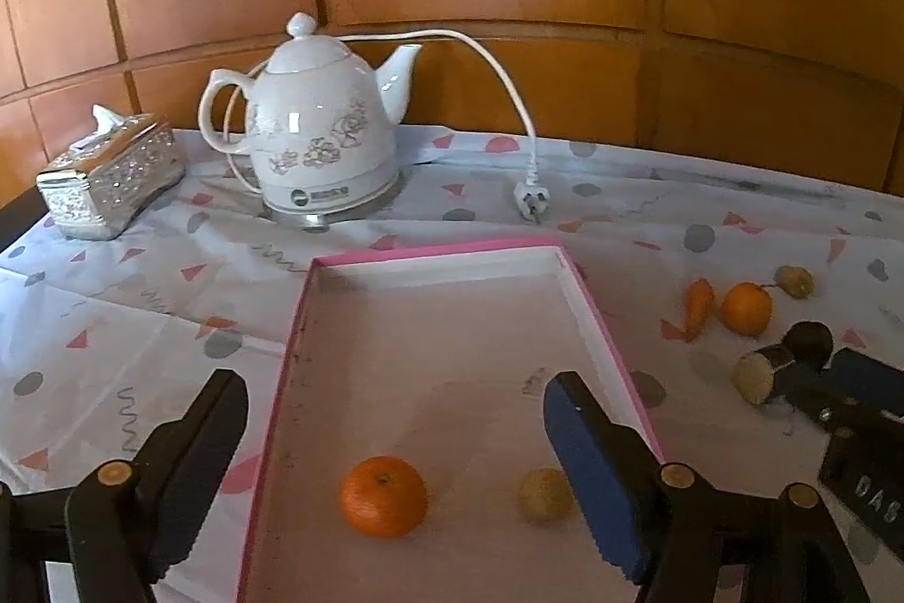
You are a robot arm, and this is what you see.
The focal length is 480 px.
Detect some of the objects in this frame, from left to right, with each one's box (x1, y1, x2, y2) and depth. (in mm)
- silver tissue box: [37, 106, 186, 241]; 462 mm
- white electric kettle: [198, 12, 421, 220]; 417 mm
- orange fruit: [338, 456, 429, 538]; 183 mm
- white power plug: [514, 180, 550, 222]; 431 mm
- round beige fruit: [516, 467, 575, 523]; 187 mm
- carrot: [684, 278, 714, 342]; 297 mm
- orange fruit: [719, 283, 773, 337]; 270 mm
- round beige fruit: [774, 266, 815, 299]; 296 mm

